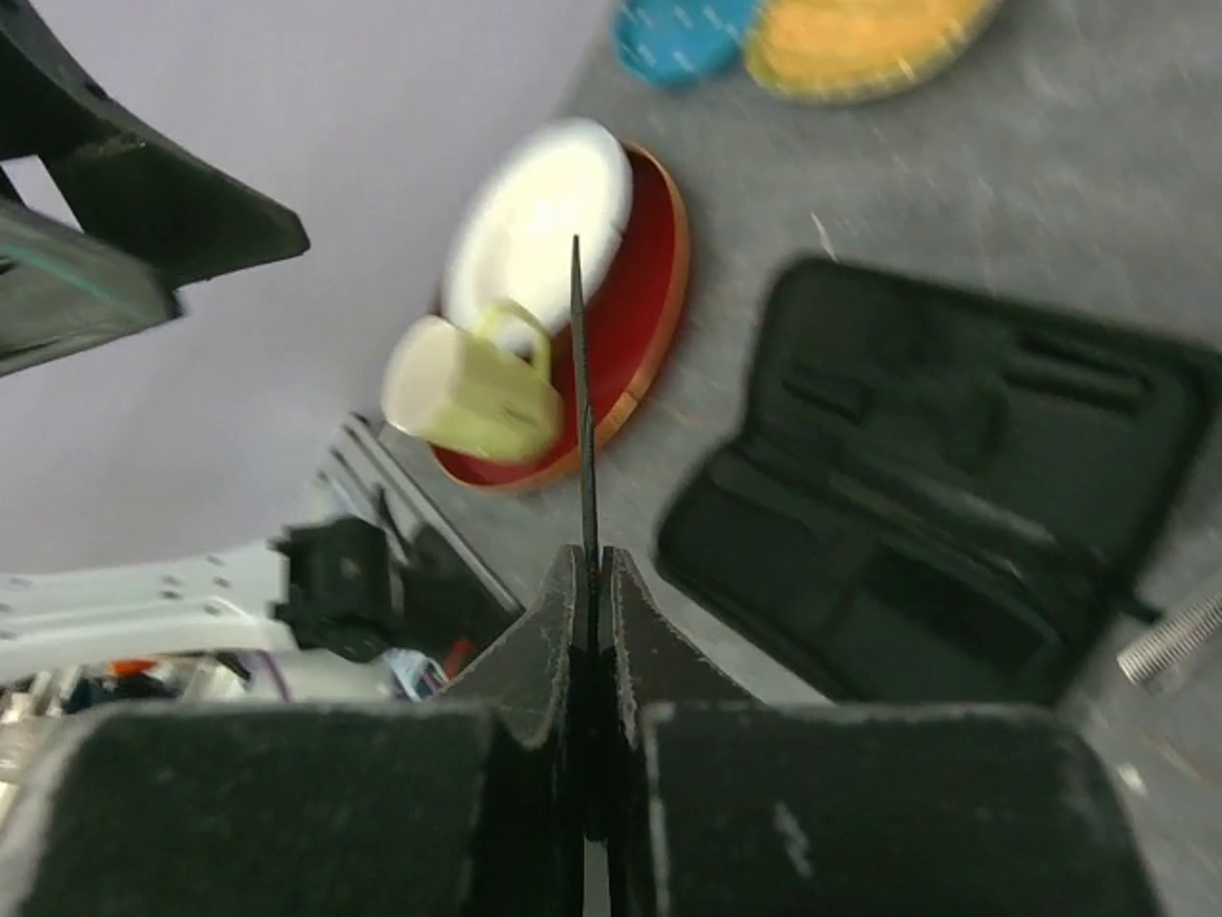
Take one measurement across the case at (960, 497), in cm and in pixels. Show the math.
True size ~ 21.1 cm
Opposite edges: (749, 405), (1132, 573)
Size in pixels = sqrt((1132 - 749)**2 + (573 - 405)**2) = 418 px
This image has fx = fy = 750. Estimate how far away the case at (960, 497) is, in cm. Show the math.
Depth = focal length * true size / size in pixels = 750 * 21.1 / 418 = 37.9 cm
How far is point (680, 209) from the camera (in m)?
0.520
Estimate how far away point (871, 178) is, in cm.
45.5
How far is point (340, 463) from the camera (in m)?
0.804
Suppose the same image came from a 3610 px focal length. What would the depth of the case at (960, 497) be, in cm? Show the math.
Depth = focal length * true size / size in pixels = 3610 * 21.1 / 418 = 182.2 cm
